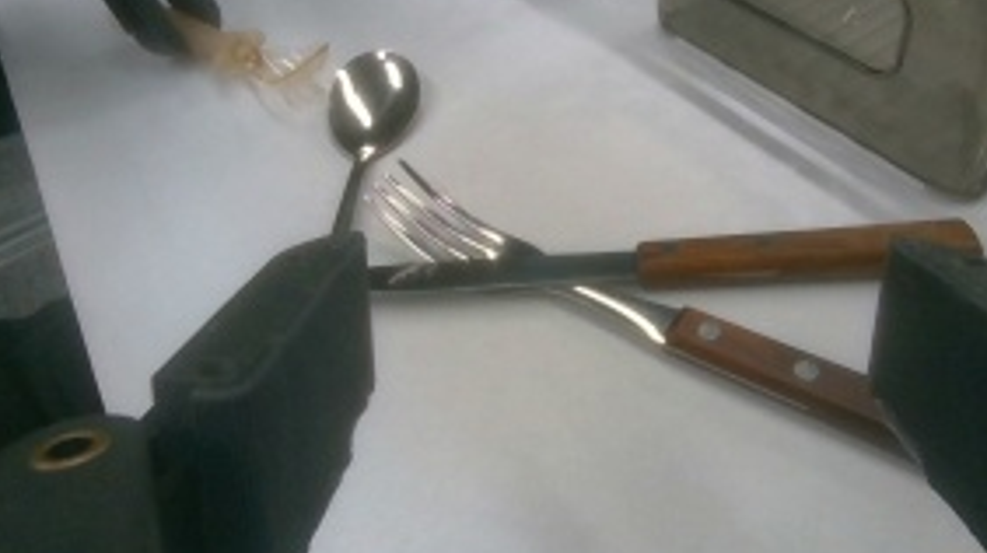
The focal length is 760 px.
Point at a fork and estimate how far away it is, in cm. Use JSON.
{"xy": [421, 215], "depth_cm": 26.0}
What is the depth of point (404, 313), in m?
0.231
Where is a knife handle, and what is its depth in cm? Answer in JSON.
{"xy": [834, 253], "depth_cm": 21.8}
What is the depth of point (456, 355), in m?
0.219
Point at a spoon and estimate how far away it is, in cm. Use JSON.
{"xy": [376, 85], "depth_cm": 29.7}
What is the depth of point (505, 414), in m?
0.204
